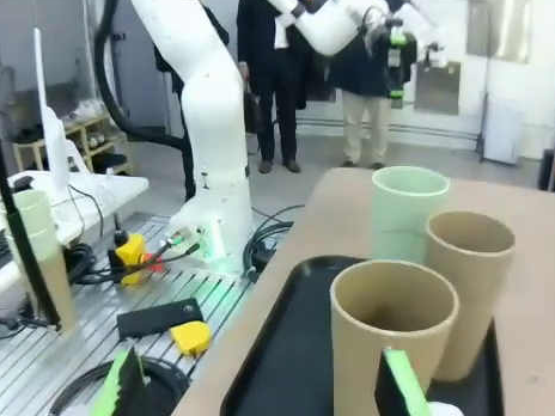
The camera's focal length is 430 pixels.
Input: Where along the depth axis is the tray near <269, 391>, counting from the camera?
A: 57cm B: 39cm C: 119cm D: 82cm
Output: B
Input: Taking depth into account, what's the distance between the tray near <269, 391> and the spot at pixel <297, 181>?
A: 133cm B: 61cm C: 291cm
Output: C
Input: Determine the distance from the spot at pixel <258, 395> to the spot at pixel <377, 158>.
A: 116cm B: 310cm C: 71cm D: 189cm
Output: B
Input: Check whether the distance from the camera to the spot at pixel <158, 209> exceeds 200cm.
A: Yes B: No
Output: A
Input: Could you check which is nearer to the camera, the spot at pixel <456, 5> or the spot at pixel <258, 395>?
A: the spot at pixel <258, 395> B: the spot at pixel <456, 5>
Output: A
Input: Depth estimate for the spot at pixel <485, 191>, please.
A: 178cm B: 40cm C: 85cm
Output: C
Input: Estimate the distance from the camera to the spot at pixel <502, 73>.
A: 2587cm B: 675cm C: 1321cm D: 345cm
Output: D
